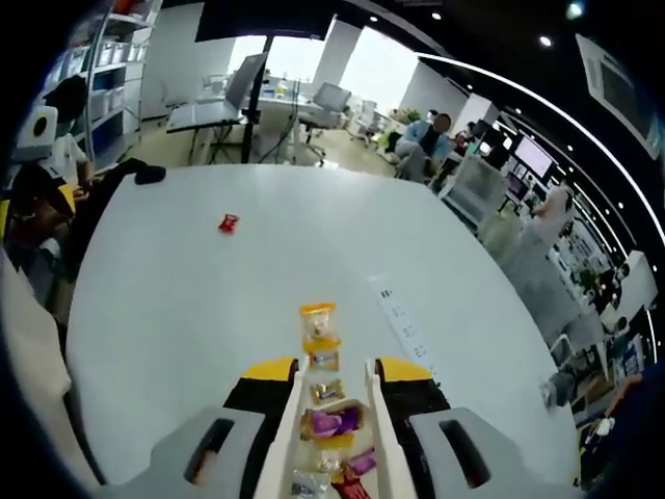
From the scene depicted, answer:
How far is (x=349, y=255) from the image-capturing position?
44.6 cm

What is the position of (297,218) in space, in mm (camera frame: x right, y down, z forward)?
(-86, -84, 473)

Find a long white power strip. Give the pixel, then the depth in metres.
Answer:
(405, 324), 0.370 metres

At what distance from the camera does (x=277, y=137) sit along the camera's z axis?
2185 millimetres

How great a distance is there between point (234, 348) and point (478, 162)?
2.03m

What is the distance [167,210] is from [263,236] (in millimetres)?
232

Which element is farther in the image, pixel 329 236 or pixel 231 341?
pixel 329 236

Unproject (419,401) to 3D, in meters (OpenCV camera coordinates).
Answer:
(0.030, 0.053, 0.064)

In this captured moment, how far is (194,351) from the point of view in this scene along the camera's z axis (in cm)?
22.4

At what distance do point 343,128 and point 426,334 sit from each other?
479.8 cm

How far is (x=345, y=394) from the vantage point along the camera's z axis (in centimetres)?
25.5

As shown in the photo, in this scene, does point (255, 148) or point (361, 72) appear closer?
point (255, 148)

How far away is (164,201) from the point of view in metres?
0.37

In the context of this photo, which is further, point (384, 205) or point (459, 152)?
point (459, 152)

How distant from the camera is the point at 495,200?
1.46 meters

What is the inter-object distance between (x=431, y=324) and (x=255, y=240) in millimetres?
375

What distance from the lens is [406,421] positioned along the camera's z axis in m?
0.06

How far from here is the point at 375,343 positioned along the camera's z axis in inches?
12.85
